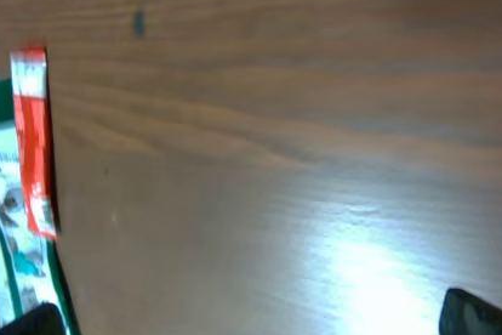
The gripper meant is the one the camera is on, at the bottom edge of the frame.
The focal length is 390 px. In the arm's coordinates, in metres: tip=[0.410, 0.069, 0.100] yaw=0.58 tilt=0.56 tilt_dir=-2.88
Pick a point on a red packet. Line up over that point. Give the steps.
Red packet: pixel (29, 58)
Spot straight below the gripper: (366, 205)
Offset right in the image ≈ -0.249 m
Offset up in the image ≈ 0.074 m
Image right, in the arm's axes = (cos(yaw), sin(yaw)) = (cos(0.58), sin(0.58)) = (0.836, 0.548)
Image up, in the arm's axes = (-sin(yaw), cos(yaw)) = (-0.548, 0.836)
Move = offset right * image right + offset up * image up = -0.249 * (0.836, 0.548) + 0.074 * (-0.548, 0.836) = (-0.249, -0.075) m
Target = tip + move = (0.410, 0.069) + (-0.249, -0.075) = (0.161, -0.006) m
Length of the move = sqrt((-0.249)^2 + (-0.075)^2) = 0.260 m
Lined up before the move (within 0.02 m)? 0.260 >= 0.02, so no
